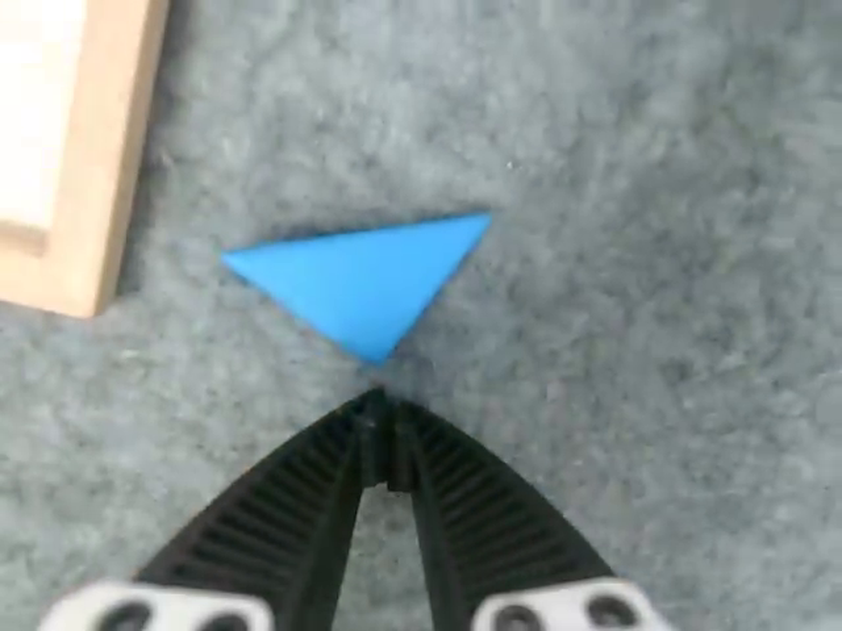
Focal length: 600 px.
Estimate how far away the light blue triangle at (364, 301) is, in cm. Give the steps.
Actual size ≈ 2.4 cm
Edge pixels: (355, 232), (373, 361)
Size in pixels = √((373 − 355)² + (361 − 232)²) = 130 px
Distance = focal length × actual size / size in pixels = 600 × 2.4 / 130 = 11.1 cm
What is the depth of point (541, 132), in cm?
11.2
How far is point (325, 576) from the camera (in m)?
0.09
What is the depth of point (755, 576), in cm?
13.4
